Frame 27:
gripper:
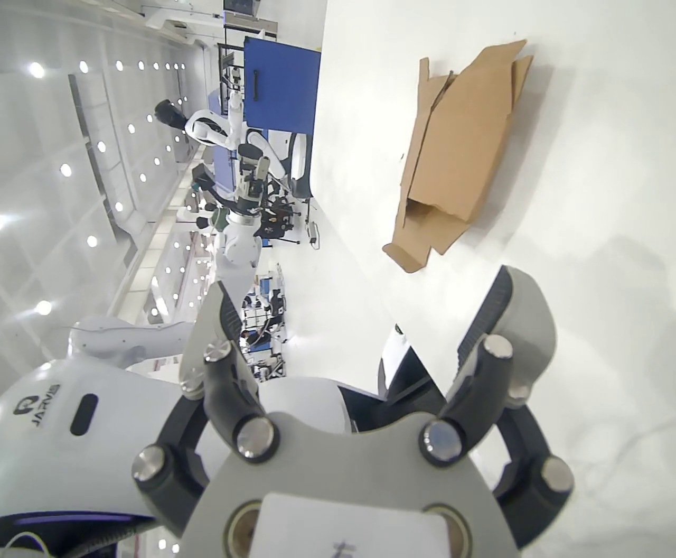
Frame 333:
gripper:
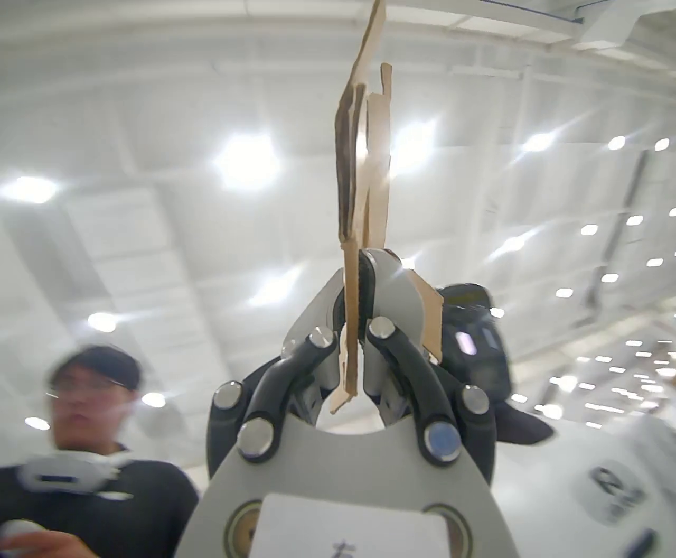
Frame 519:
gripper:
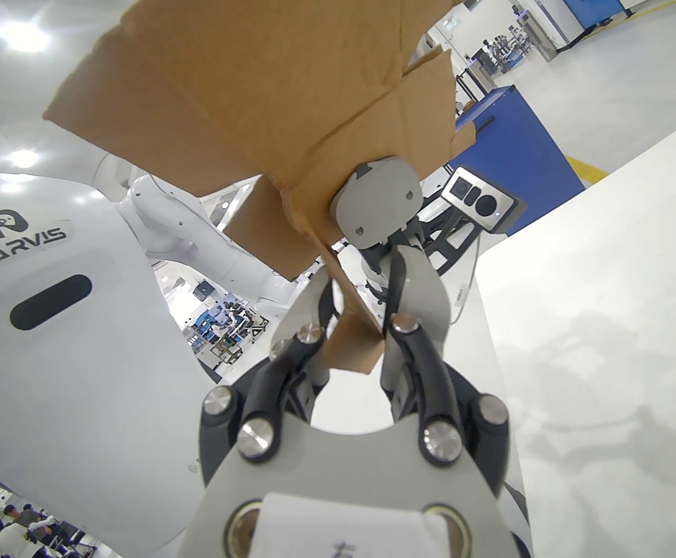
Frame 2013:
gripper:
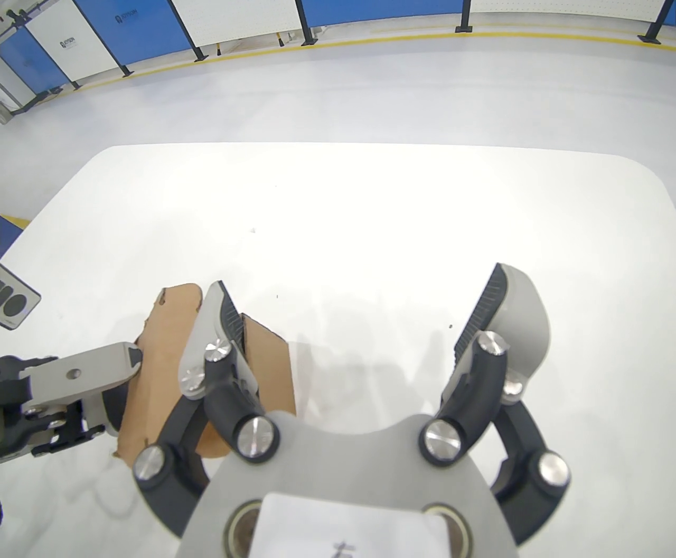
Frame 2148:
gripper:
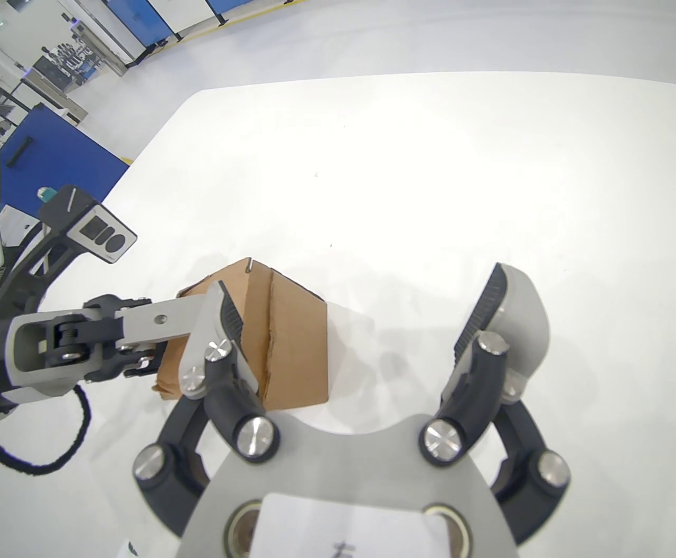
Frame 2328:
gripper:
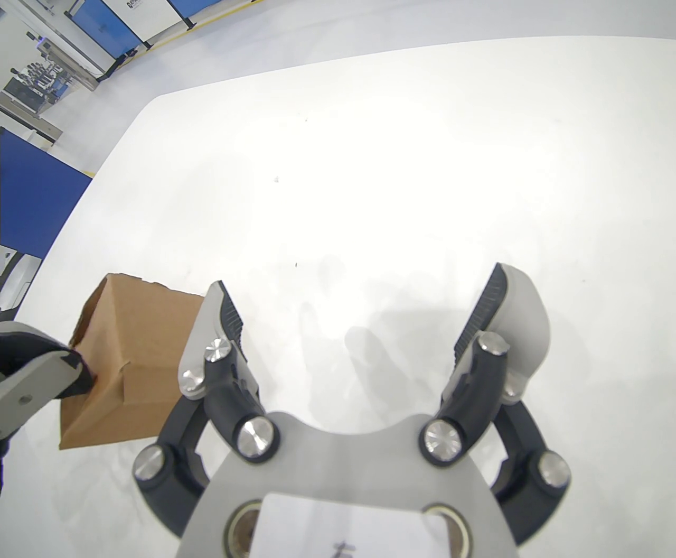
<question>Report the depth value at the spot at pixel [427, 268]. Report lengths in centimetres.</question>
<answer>I'd estimate 17.3cm.</answer>
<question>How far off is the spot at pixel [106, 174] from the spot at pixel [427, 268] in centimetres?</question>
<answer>Best guess: 64.2cm.</answer>
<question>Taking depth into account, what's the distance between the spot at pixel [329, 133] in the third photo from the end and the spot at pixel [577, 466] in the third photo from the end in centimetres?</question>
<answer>The distance is about 183.3cm.</answer>
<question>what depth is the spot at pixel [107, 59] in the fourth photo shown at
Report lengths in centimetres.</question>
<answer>Roughly 316.7cm from the viewpoint.</answer>
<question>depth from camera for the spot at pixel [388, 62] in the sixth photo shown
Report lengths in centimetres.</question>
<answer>The camera is 27.1cm from the spot at pixel [388, 62] in the sixth photo shown.</answer>
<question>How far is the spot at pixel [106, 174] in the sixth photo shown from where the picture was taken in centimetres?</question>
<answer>I'd estimate 46.1cm.</answer>
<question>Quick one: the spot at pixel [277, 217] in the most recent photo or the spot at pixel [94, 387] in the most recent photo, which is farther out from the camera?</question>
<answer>The spot at pixel [277, 217] in the most recent photo, it's more distant.</answer>
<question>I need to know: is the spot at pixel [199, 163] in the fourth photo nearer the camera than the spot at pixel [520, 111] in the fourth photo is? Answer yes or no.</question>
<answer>Yes.</answer>
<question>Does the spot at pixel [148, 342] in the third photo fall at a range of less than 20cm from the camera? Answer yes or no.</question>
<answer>No.</answer>
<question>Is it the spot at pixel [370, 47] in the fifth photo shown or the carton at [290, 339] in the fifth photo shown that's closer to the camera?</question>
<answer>The carton at [290, 339] in the fifth photo shown.</answer>
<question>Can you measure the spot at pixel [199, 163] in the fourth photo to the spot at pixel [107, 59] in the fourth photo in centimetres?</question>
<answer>It comes to 513.5cm.</answer>
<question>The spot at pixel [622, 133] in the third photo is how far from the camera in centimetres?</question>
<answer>Looks like 168.7cm.</answer>
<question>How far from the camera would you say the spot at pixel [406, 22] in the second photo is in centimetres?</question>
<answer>Close to 384.2cm.</answer>
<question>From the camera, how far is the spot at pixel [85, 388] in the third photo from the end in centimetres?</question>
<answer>Looks like 10.9cm.</answer>
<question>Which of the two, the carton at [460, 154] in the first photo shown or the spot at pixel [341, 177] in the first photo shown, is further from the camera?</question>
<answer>The spot at pixel [341, 177] in the first photo shown is further away.</answer>
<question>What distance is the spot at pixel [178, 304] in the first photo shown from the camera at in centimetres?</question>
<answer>The depth is 563.8cm.</answer>
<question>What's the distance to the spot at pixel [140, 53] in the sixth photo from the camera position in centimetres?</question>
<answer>Approximately 389.6cm.</answer>
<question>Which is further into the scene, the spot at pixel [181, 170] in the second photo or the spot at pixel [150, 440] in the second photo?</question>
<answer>The spot at pixel [150, 440] in the second photo sits farther back.</answer>
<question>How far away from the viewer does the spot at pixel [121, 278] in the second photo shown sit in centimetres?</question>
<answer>The camera is 422.7cm from the spot at pixel [121, 278] in the second photo shown.</answer>
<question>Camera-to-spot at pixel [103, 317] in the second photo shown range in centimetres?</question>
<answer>Somewhere near 431.1cm.</answer>
